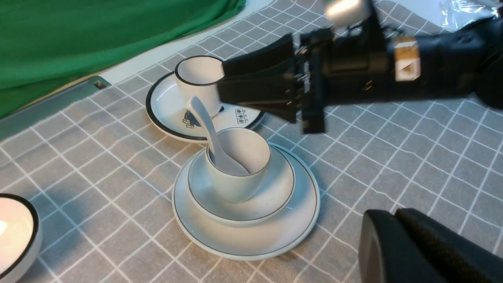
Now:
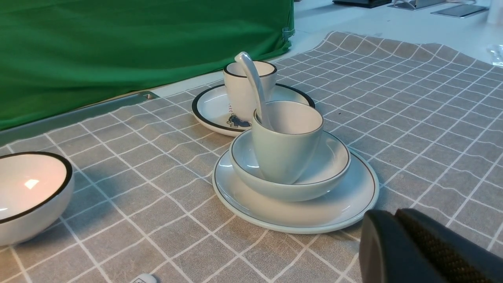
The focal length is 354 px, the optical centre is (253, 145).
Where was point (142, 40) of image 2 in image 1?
[84, 24]
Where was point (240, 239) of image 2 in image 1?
[200, 264]
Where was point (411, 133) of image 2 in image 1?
[355, 125]
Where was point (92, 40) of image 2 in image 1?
[29, 34]
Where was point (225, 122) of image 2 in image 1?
[181, 121]
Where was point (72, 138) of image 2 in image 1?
[27, 150]
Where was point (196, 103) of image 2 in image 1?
[149, 101]
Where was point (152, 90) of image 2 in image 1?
[102, 74]
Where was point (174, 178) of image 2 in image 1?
[136, 196]
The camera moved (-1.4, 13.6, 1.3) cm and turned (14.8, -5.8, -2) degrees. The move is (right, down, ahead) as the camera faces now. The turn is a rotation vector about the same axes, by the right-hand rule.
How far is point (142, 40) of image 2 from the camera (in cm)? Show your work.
Same point in image 1: (84, 24)
Lens distortion: small
Without the rotation = (84, 24) rotated by (-14.8, 5.8, 2) degrees = (136, 118)
Shift in y = 118 − 40 = 78 px
Pixels from centre = 118 − 145 = -27 px
Depth = (focal length × move down − pixels from centre × move ahead) / shift = (354 × 13.6 − (-27) × 1.3) / 78 = (4814.4 − (-35.1)) / 78 = 4849.5 / 78 = 62.2 cm
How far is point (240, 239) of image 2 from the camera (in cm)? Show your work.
Same point in image 1: (200, 264)
Lens distortion: small
Without the rotation = (200, 264) rotated by (-14.8, 5.8, 2) degrees = (225, 374)
Shift in y = 374 − 239 = 135 px
Pixels from centre = 374 − 145 = 229 px
Depth = (focal length × move down − pixels from centre × move ahead) / shift = (354 × 13.6 − 229 × 1.3) / 135 = (4814.4 − 297.7) / 135 = 4516.7 / 135 = 33.5 cm
